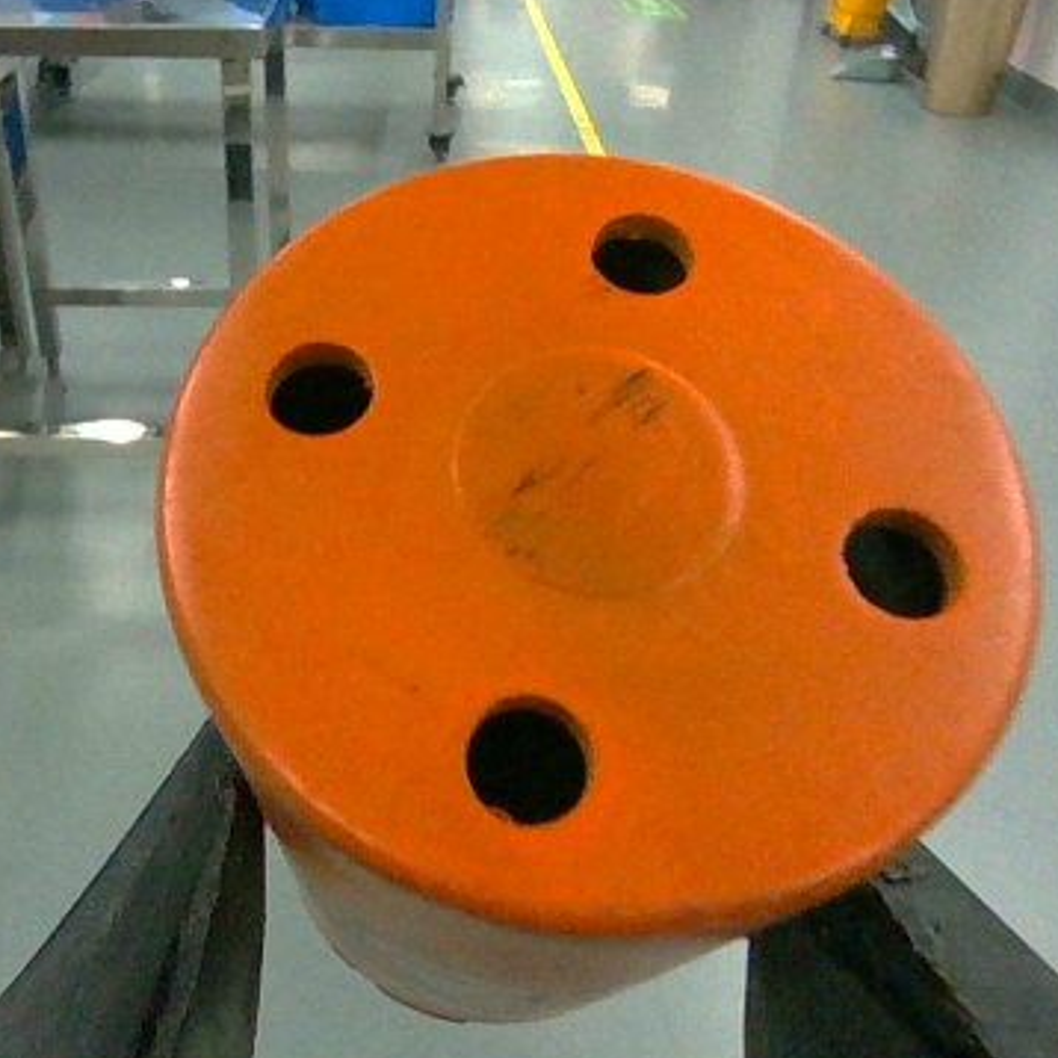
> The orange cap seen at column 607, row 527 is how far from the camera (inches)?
2.5
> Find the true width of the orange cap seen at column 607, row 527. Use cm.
4.7
